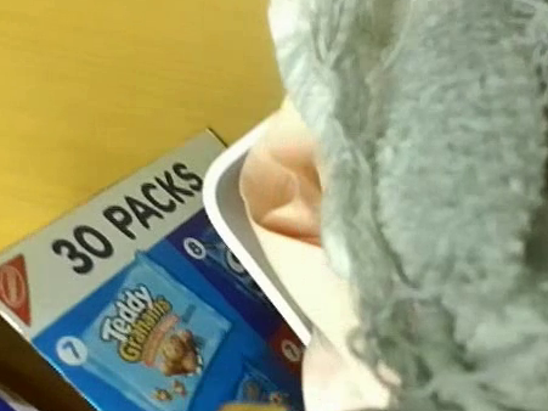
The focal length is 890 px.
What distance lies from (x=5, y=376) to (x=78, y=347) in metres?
0.140

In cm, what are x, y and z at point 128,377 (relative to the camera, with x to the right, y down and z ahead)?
(-6.6, 8.0, 42.3)

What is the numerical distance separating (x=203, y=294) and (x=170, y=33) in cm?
19.3

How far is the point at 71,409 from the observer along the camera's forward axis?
54.5 cm

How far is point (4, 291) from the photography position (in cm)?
41.4

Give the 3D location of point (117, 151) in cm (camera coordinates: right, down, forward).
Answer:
(-10.5, -3.6, 64.7)

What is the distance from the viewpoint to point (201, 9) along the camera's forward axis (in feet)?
1.910

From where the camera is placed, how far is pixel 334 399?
404 millimetres

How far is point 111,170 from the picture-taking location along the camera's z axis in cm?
65.5

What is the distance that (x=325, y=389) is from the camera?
407 millimetres

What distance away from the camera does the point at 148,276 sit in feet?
1.550

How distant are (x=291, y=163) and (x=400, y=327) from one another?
11.12 inches

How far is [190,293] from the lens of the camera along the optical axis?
482 millimetres

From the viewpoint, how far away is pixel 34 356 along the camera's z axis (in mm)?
546

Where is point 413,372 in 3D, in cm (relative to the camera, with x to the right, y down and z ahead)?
(1.9, 2.2, 11.6)

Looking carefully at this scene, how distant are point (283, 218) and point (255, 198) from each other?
0.017m
